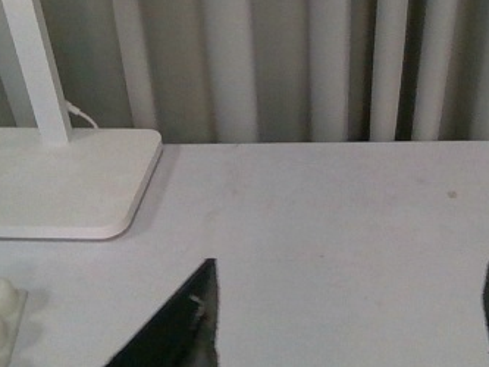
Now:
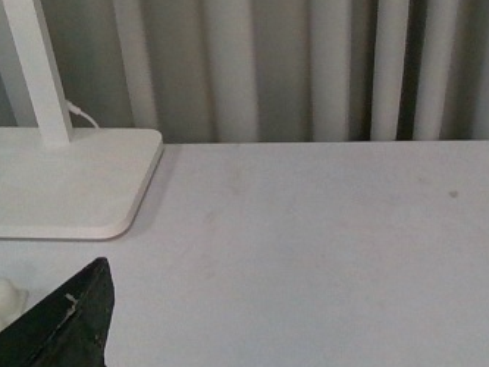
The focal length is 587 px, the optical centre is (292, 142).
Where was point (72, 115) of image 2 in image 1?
[71, 115]
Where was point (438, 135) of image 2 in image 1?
[437, 136]
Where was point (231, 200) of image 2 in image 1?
[230, 200]
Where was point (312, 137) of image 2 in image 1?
[310, 136]
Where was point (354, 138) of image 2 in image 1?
[353, 138]
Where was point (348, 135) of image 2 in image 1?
[347, 135]
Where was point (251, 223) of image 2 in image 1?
[250, 224]
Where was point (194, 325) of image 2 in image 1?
hidden
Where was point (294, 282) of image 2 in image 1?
[292, 282]
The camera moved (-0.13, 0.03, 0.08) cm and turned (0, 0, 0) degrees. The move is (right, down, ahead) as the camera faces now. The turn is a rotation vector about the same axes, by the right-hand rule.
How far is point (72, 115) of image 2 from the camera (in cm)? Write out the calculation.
Match in image 1: (71, 115)
Lens distortion: small
Corrected for the turn = (71, 115) rotated by (0, 0, 0) degrees = (71, 115)
Shift in x = 71 - 72 = -1 px, too small to triangulate
Depth ~ 62.7 cm
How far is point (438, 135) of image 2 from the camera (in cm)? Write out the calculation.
Match in image 1: (437, 136)
Lens distortion: small
Corrected for the turn = (437, 136) rotated by (0, 0, 0) degrees = (437, 136)
Shift in x = 437 - 438 = -1 px, too small to triangulate
Depth ~ 61.1 cm
